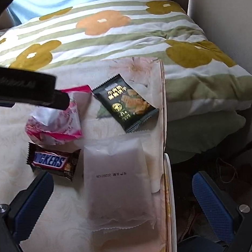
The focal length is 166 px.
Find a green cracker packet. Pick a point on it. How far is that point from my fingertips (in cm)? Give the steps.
Where the fingertips would meet: pixel (122, 172), depth ≈ 12.9 cm
Green cracker packet: pixel (125, 106), depth ≈ 22.0 cm
Forward = object depth - fingertip depth = 22.0 - 12.9 = 9.1 cm
Right of the fingertips ≈ 0.5 cm
Down from the fingertips ≈ -6.3 cm
Distance = √(forward² + right² + down²) = √(9.1² + 0.5² + (-6.3)²) = 11.1 cm
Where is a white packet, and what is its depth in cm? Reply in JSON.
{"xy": [118, 184], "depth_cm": 14.7}
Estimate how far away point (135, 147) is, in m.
0.17
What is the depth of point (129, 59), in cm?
28.5
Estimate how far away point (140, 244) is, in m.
0.14
